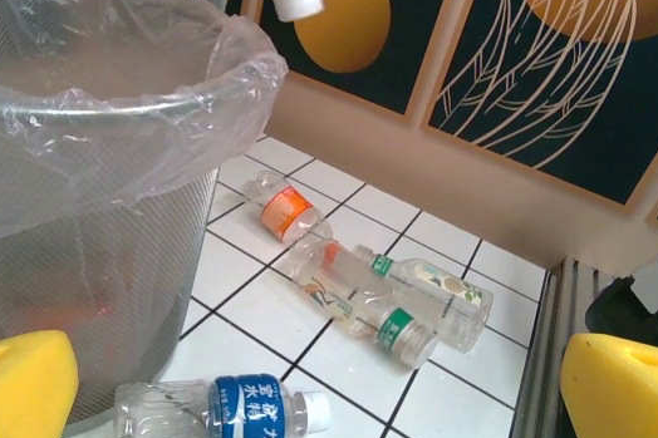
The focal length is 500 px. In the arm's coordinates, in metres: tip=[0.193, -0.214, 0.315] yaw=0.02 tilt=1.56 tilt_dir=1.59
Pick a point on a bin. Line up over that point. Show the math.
Bin: at (47, 224)
Where the gripper would land: below the picture
Error right in the picture ≈ -0.120 m
Error up in the picture ≈ 0.145 m
Picture right, in the arm's axes = (cos(yaw), sin(yaw)) = (cos(0.02), sin(0.02)) = (1.000, 0.020)
Picture up, in the arm's axes = (-sin(yaw), cos(yaw)) = (-0.020, 1.000)
Move = error right × picture right + error up × picture up = -0.120 × (1.000, 0.020) + 0.145 × (-0.020, 1.000) = (-0.123, 0.143) m
Goal = tip + move = (0.193, -0.214) + (-0.123, 0.143) = (0.070, -0.071) m
Distance to move = √((-0.123)² + 0.143²) = 0.189 m
Lined up already (within 0.02 m)? 0.189 ≥ 0.02, so no
